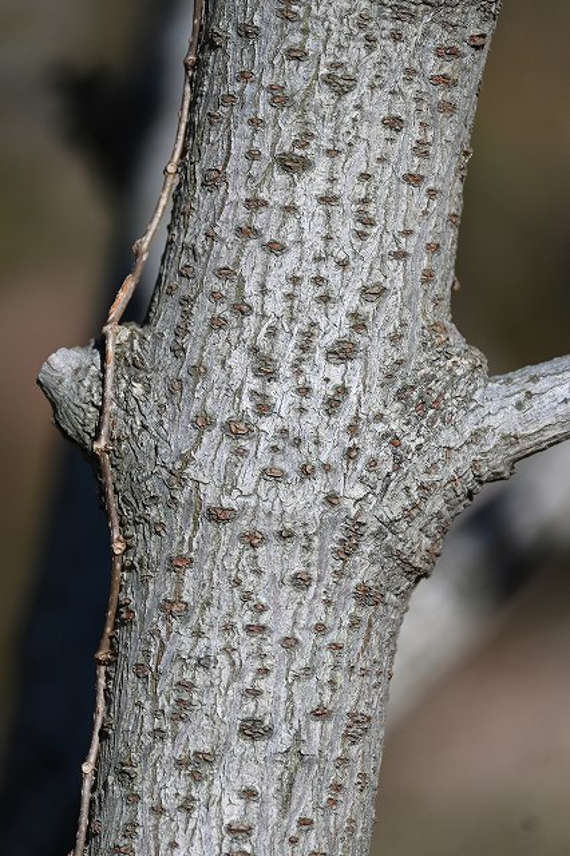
1. camera to the knot on trunk at (74,391) distance pls
Give it in centimetres.
Around 46 cm
